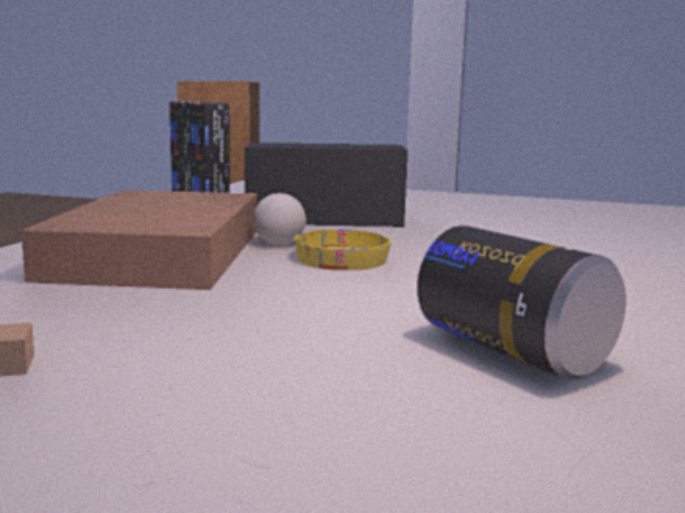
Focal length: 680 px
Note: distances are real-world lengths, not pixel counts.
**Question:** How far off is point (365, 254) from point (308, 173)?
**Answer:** 22.3 cm

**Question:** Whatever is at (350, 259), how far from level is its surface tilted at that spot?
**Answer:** 79°

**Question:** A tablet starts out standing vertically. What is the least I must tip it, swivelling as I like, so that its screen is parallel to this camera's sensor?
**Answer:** 14°

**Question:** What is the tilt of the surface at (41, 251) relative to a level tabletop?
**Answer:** 90°

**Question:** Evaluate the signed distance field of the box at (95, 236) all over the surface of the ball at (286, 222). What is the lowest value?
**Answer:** 0.7 cm

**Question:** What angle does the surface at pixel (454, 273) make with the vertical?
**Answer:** 23°

